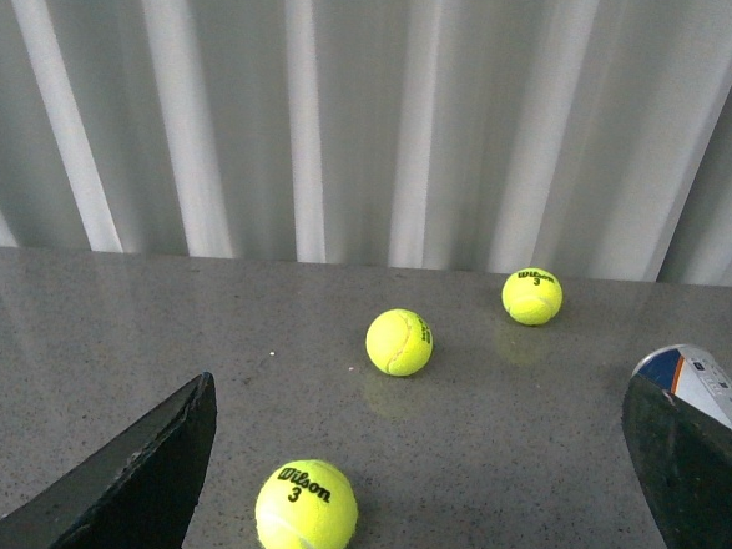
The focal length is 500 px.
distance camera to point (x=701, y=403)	0.365m
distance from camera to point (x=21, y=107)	0.631m
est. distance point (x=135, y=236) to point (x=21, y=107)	0.203m
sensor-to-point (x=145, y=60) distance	0.594m
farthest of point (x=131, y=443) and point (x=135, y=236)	point (x=135, y=236)
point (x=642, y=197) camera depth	0.651m
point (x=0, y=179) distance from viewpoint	0.669m
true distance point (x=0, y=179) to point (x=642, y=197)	0.855m
